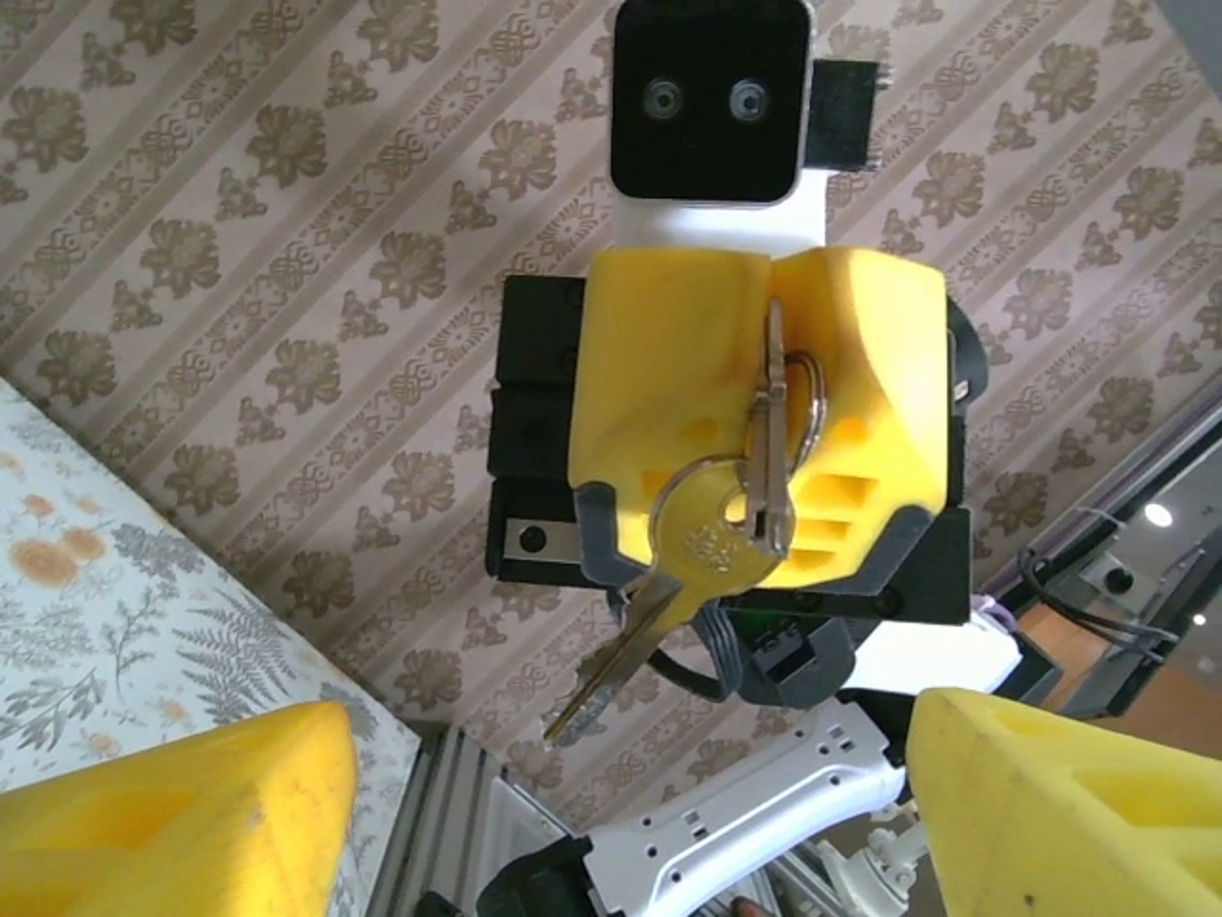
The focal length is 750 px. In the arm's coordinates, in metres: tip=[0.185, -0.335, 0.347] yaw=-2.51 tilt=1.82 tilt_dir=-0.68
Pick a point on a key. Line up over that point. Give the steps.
Key: pixel (707, 558)
Going straight down, the gripper lands at: (631, 732)
Offset right in the picture ≈ -0.005 m (measured parallel to the ground, though from here the point appears right of the landing spot)
Offset up in the picture ≈ 0.019 m
Picture right, in the arm's axes = (cos(yaw), sin(yaw)) = (cos(-2.51), sin(-2.51)) = (-0.807, -0.590)
Picture up, in the arm's axes = (-sin(yaw), cos(yaw)) = (0.590, -0.807)
Move = offset right × picture right + offset up × picture up = -0.005 × (-0.807, -0.590) + 0.019 × (0.590, -0.807) = (0.015, -0.012) m
Goal = tip + move = (0.185, -0.335) + (0.015, -0.012) = (0.200, -0.347) m
Length of the move = √(0.015² + (-0.012)²) = 0.019 m
Lined up before moving (within 0.02 m)? 0.019 < 0.02, so yes
